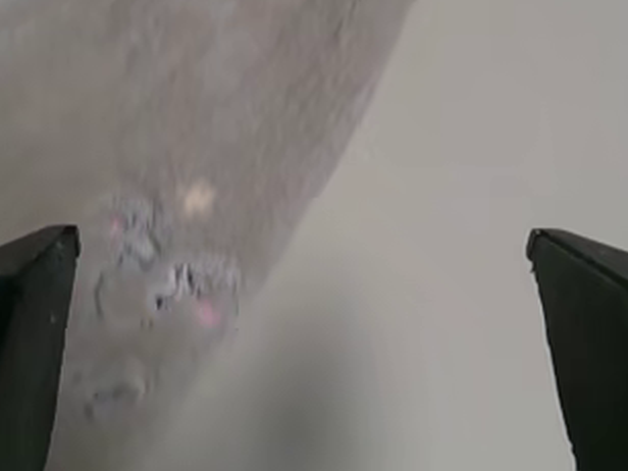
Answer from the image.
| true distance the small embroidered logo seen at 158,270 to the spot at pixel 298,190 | 1.7 in |
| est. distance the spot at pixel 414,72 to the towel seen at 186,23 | 2.7 in |
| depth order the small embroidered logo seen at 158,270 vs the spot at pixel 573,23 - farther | The spot at pixel 573,23 |
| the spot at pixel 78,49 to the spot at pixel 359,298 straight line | 4.1 in |
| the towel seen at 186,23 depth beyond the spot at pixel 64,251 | 4.6 in |
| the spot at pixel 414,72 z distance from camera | 9.4 in |
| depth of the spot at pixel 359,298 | 8.3 in |
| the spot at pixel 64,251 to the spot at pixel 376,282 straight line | 4.5 in |
